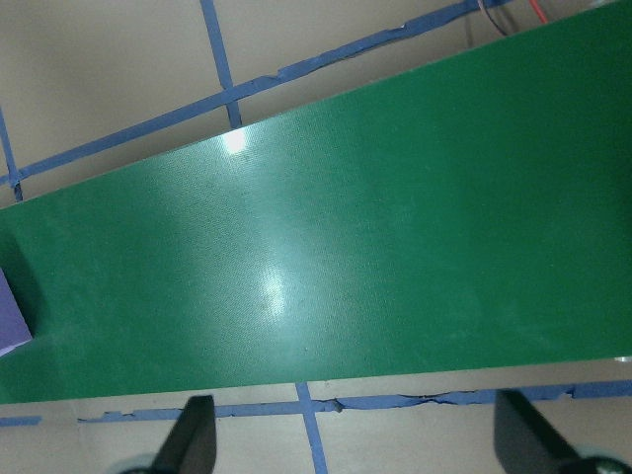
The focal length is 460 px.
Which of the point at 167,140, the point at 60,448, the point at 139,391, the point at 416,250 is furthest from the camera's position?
the point at 60,448

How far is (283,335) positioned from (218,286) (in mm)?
48

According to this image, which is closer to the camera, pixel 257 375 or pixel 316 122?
pixel 316 122

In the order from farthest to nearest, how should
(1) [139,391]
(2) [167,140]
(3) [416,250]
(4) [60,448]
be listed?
(4) [60,448] → (2) [167,140] → (1) [139,391] → (3) [416,250]

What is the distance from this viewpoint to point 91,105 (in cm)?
37.0

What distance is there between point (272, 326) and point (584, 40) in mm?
202

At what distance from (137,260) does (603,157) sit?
0.841 feet

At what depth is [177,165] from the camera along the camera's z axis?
26.3cm

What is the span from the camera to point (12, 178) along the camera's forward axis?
1.362ft

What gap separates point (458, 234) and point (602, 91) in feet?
0.273

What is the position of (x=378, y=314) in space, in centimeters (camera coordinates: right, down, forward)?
(3.0, 4.0, 23.6)

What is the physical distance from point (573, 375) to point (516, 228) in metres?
0.128

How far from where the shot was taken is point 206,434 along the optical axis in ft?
0.442

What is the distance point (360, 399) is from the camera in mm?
328

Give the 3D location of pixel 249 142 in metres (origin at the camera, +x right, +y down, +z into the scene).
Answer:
(-0.038, -0.050, 0.245)

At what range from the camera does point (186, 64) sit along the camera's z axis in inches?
13.08

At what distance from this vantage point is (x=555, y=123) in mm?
195

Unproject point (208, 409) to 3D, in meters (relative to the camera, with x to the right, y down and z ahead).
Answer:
(-0.033, 0.051, 0.135)

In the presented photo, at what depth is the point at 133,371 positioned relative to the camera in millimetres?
302

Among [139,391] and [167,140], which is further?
[167,140]

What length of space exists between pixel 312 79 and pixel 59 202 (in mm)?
185

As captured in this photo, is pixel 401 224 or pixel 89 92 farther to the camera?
pixel 89 92

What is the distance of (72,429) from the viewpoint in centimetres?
44.2
